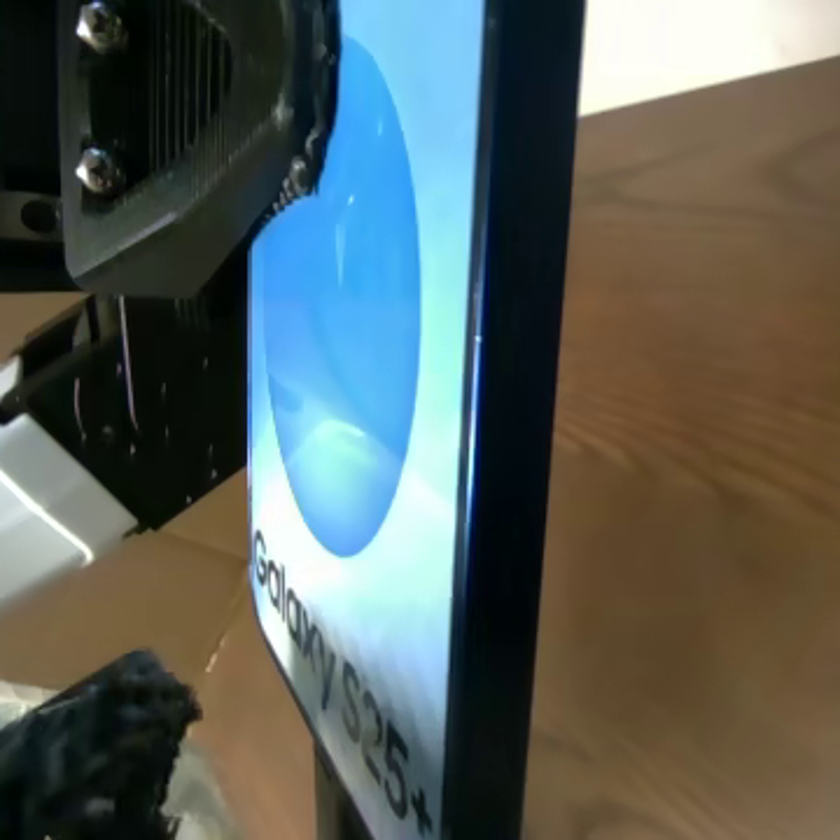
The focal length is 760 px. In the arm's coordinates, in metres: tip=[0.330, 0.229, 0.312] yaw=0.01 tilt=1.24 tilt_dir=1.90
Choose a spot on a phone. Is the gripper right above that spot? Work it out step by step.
Phone: pixel (367, 397)
Spot straight below the gripper: (518, 694)
Gap right in the image ≈ 0.015 m, ignoring height (the point only appears left of the landing spot because of the viewpoint)
Gap up in the image ≈ 0.016 m
Image right, in the arm's axes = (cos(yaw), sin(yaw)) = (cos(0.01), sin(0.01)) = (1.000, 0.010)
Image up, in the arm's axes = (-sin(yaw), cos(yaw)) = (-0.010, 1.000)
Move = gap right · image right + gap up · image up = 0.015 · (1.000, 0.010) + 0.016 · (-0.010, 1.000) = (0.015, 0.016) m
Goal = tip + move = (0.330, 0.229) + (0.015, 0.016) = (0.345, 0.245) m
Length of the move = √(0.015² + 0.016²) = 0.022 m
Lined up (within 0.02 m)? 0.022 ≥ 0.02, so no
